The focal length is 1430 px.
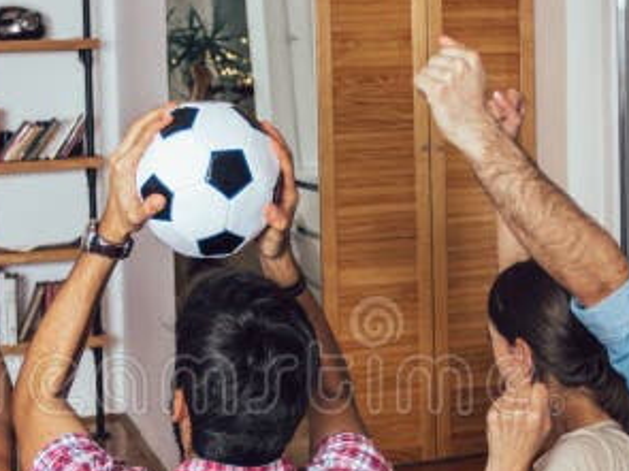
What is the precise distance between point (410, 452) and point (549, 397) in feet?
11.5

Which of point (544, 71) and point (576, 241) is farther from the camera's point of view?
point (544, 71)

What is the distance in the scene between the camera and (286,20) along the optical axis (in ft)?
16.7

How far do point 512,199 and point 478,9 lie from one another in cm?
368

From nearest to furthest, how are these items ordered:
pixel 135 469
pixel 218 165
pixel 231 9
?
pixel 135 469
pixel 218 165
pixel 231 9

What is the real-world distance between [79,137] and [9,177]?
37 centimetres

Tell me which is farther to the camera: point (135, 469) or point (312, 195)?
point (312, 195)

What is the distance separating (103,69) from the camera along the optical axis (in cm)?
585

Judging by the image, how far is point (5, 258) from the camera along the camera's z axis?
216 inches

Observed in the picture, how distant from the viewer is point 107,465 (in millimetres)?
1597

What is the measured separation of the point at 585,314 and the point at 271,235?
636mm

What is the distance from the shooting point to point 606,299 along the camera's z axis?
164 centimetres

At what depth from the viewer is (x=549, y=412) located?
5.72 feet

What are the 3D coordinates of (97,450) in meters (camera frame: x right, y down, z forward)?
(-0.25, 0.25, 1.61)

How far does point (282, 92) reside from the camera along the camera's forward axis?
5.09 metres

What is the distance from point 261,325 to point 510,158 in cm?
34

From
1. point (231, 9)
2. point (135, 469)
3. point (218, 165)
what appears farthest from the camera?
point (231, 9)

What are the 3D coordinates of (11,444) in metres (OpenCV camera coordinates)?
(-0.40, 0.28, 1.86)

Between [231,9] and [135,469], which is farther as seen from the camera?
[231,9]

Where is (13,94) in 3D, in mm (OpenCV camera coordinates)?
(-1201, -560, 5724)

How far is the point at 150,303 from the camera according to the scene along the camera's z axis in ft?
17.6

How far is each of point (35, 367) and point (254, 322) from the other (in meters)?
0.30

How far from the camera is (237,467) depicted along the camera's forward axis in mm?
1580
